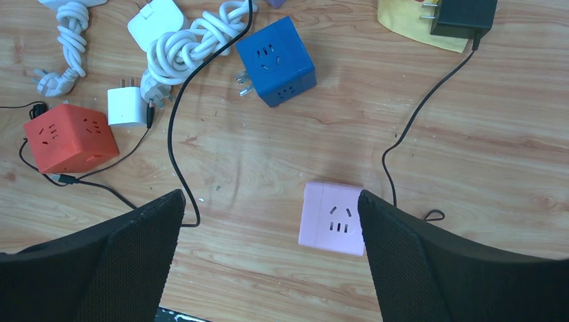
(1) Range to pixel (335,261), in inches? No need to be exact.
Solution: 12 inches or so.
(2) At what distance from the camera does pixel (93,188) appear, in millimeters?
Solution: Estimated at 366 millimeters.
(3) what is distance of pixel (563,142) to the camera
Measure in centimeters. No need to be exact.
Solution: Pixel (563,142) sits about 28 centimeters away.
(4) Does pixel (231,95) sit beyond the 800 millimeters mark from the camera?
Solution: Nope.
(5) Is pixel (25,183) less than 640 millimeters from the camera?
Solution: Yep.
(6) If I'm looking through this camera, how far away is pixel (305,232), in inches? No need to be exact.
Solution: It's about 10 inches away.
